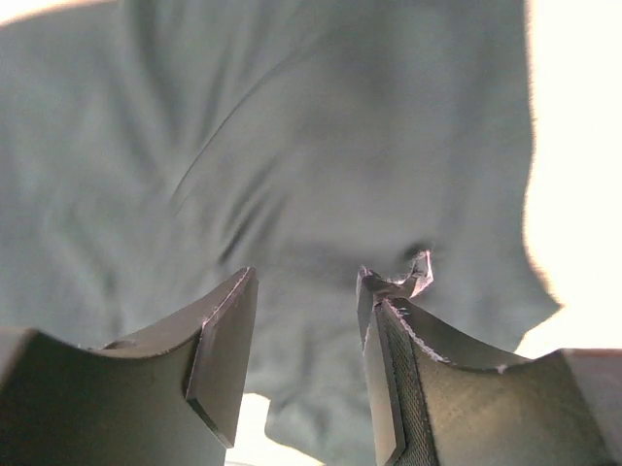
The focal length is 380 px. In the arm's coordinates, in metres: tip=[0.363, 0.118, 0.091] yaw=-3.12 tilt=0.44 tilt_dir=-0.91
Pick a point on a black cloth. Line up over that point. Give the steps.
Black cloth: at (189, 141)
Where the gripper would land: (345, 197)
Error right in the picture ≈ -0.093 m
Error up in the picture ≈ 0.025 m
Picture right, in the arm's axes = (cos(yaw), sin(yaw)) = (cos(-3.12), sin(-3.12)) = (-1.000, -0.022)
Picture up, in the arm's axes = (-sin(yaw), cos(yaw)) = (0.022, -1.000)
Move = error right · picture right + error up · picture up = -0.093 · (-1.000, -0.022) + 0.025 · (0.022, -1.000) = (0.094, -0.023) m
Goal = tip + move = (0.363, 0.118) + (0.094, -0.023) = (0.457, 0.095) m
Distance to move = √(0.094² + (-0.023)²) = 0.097 m
Lined up before the move (within 0.02 m)? 0.097 ≥ 0.02, so no
